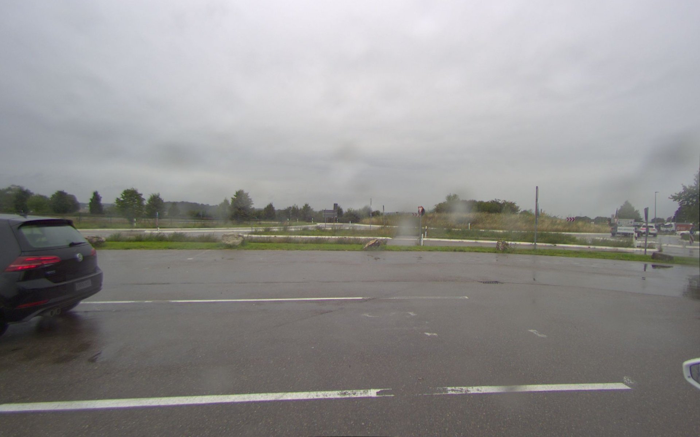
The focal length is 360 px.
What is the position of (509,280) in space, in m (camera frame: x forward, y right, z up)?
(8.50, 3.72, -1.36)

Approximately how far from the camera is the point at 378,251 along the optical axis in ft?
51.2

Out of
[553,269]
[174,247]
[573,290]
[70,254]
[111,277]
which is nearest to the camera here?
[70,254]

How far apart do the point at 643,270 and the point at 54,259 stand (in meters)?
13.7

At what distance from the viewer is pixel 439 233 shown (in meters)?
35.1

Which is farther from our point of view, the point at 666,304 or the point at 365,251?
the point at 365,251

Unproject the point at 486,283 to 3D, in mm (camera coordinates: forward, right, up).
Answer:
(8140, 3039, -1350)

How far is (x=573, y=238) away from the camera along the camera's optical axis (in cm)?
3106

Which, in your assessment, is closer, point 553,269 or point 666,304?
point 666,304

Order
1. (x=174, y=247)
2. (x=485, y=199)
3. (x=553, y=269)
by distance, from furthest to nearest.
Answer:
(x=485, y=199) → (x=174, y=247) → (x=553, y=269)

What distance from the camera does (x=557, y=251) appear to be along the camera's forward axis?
15253 mm

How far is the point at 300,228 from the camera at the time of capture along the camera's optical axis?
3739cm

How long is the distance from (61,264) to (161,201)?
260 ft

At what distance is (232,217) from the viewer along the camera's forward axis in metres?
52.4

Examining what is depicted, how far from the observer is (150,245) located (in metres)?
14.3

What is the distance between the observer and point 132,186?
45.6 meters

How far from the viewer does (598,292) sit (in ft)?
24.2

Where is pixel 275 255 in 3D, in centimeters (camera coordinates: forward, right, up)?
(1208, -261, -112)

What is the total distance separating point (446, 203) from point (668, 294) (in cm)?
6142

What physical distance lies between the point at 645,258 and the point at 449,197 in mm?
59324

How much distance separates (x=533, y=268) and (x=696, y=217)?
42.8ft

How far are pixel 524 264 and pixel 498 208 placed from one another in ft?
197

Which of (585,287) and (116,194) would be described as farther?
(116,194)
